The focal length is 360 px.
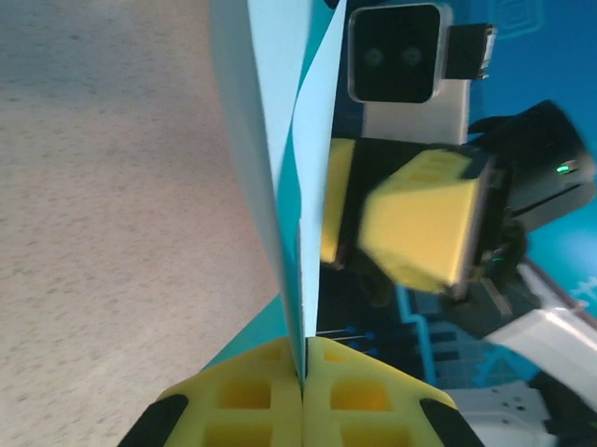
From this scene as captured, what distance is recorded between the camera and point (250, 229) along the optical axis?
22.84 inches

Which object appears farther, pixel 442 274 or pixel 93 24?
pixel 93 24

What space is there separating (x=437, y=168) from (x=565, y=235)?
680 mm

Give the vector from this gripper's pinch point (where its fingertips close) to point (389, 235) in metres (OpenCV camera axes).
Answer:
(0.025, -0.031, 0.013)

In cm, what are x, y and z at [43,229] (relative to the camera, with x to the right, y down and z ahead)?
(-17.3, 0.4, 24.4)

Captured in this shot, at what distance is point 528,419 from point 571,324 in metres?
0.149

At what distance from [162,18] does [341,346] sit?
0.479 meters

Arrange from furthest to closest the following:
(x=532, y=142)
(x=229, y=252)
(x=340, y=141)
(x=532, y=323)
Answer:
(x=229, y=252) → (x=532, y=323) → (x=532, y=142) → (x=340, y=141)

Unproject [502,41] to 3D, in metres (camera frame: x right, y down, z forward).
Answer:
(0.348, -0.311, 0.614)

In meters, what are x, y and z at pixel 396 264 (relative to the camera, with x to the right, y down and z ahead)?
(0.031, 0.013, 0.115)

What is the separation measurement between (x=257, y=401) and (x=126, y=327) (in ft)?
0.889

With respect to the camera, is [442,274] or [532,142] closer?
[442,274]

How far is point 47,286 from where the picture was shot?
0.240 metres

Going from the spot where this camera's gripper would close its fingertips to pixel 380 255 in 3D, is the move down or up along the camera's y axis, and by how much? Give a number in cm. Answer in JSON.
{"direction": "up", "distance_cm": 2.4}

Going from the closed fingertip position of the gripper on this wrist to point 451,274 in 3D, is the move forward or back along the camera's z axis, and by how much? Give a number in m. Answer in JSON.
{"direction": "forward", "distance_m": 0.020}

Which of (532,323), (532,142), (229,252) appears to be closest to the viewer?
(532,142)

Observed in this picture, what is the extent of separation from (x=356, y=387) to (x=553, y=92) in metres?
0.720

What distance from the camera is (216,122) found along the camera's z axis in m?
0.531

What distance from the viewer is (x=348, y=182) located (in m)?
0.173

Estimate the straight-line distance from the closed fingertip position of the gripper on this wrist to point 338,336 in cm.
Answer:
71.3

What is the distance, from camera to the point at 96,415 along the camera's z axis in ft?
0.848

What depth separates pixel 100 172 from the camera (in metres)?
0.301

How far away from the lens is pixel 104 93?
1.050 feet

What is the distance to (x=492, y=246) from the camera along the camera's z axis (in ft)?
0.537

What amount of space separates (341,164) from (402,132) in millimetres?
43

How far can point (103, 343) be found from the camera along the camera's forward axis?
27.4cm

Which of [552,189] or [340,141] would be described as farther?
[552,189]
